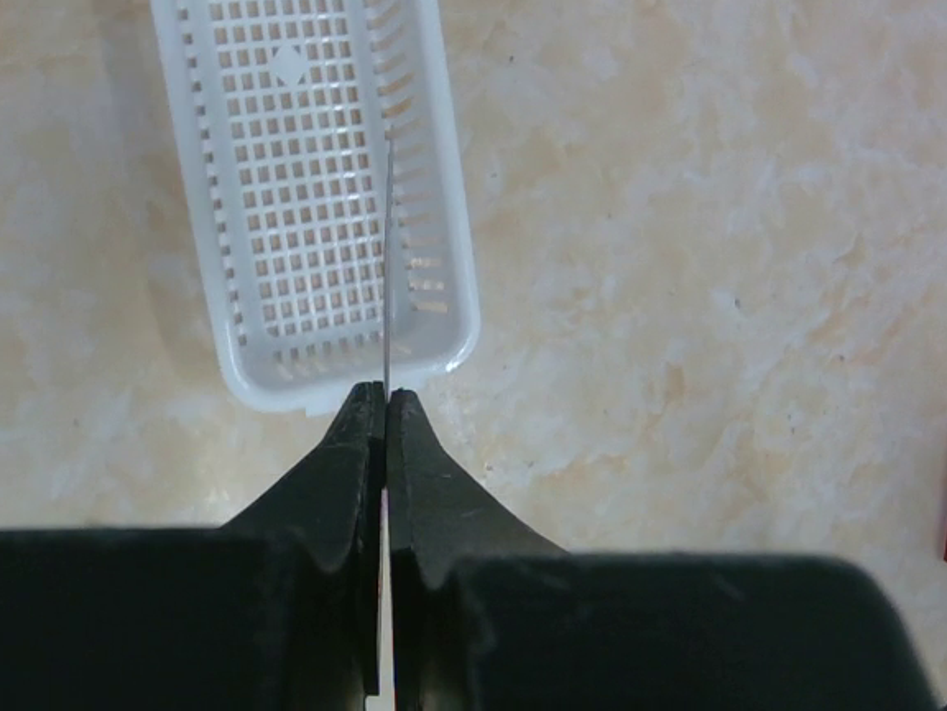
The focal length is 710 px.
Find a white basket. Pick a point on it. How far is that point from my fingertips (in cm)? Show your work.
Where the fingertips would meet: pixel (383, 409), depth: about 14.9 cm
White basket: pixel (296, 10), depth: about 29.8 cm
Ahead = object depth - fingertip depth = 29.8 - 14.9 = 14.9 cm
Right of the fingertips: about -3.6 cm
Down from the fingertips: about -14.8 cm
Straight-line distance = sqrt(ahead^2 + right^2 + down^2) = sqrt(14.9^2 + (-3.6)^2 + (-14.8)^2) = 21.3 cm
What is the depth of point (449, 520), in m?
0.081
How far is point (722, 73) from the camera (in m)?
0.370
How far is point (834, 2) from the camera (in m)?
0.390
